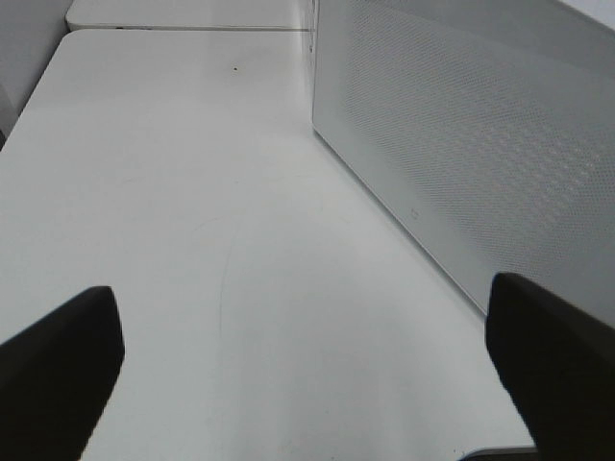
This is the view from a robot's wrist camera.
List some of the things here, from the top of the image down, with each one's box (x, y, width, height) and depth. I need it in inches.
gray metal panel: [313, 0, 302, 325]; 12.5 in
gray metal panel: [0, 0, 72, 112]; 23.7 in

